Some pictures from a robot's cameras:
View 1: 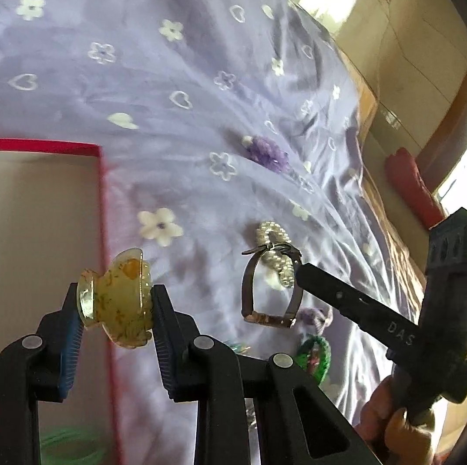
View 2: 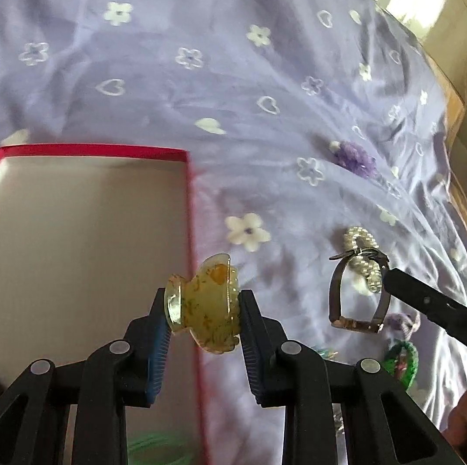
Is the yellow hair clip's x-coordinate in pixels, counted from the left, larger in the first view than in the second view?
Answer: no
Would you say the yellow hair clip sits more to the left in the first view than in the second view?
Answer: yes
